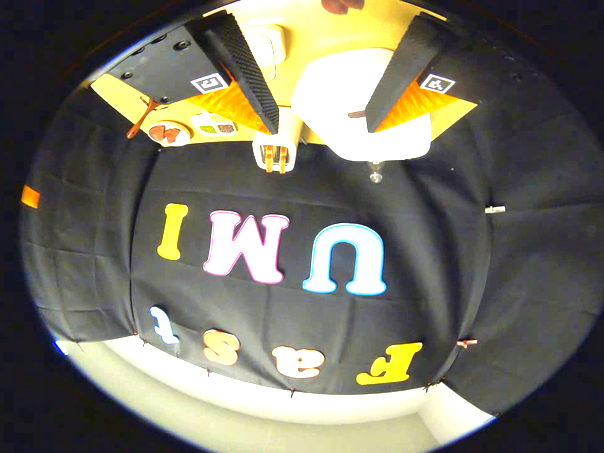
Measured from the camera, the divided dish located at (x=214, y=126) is 60 centimetres away.
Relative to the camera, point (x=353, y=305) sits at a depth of 74 centimetres.
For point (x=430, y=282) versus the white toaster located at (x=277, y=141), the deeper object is point (x=430, y=282).
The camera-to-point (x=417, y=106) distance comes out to 8 centimetres.
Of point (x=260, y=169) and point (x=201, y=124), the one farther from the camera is point (x=260, y=169).
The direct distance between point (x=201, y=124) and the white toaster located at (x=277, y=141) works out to 36 centimetres.
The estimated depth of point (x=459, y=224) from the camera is 70 centimetres.
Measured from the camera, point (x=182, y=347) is 77 centimetres away.
